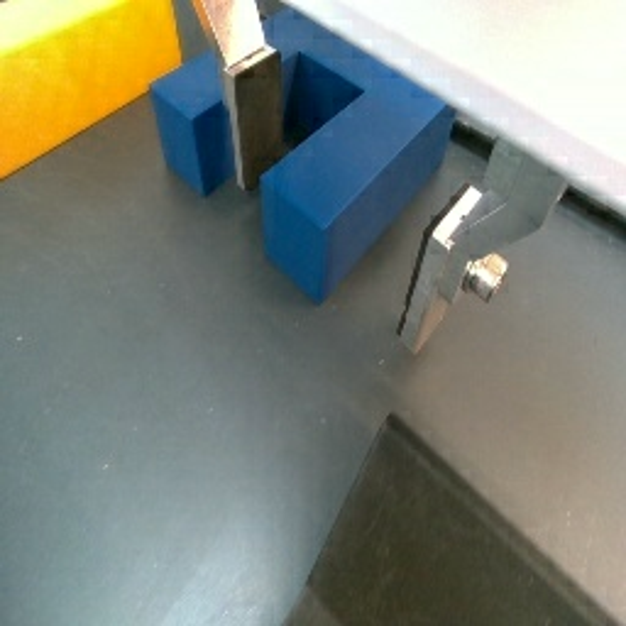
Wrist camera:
Operator: Tell me if point x=67, y=152 is farther away than point x=194, y=265. Reply YES or NO.
Robot: YES.
Operator: For this image, determine the depth of point x=610, y=282. Give it in inches. Digits only.
Robot: 6.4
Operator: how far away is point x=67, y=152 from point x=194, y=265
Give it in inches. Digits only.
Robot: 3.6
Operator: Is it point x=118, y=169 or point x=336, y=355 that's farther from the camera?
Robot: point x=118, y=169
Operator: Is it more than 3 inches from the camera to point x=485, y=482? Reply YES or NO.
Robot: YES.
Operator: Is point x=350, y=152 in excess of 8 inches from the lens? Reply YES or NO.
Robot: NO.
Operator: Estimate, in the real 3D scene, the distance from point x=118, y=169 to point x=610, y=282. Give it in inches. Digits only.
Robot: 8.9
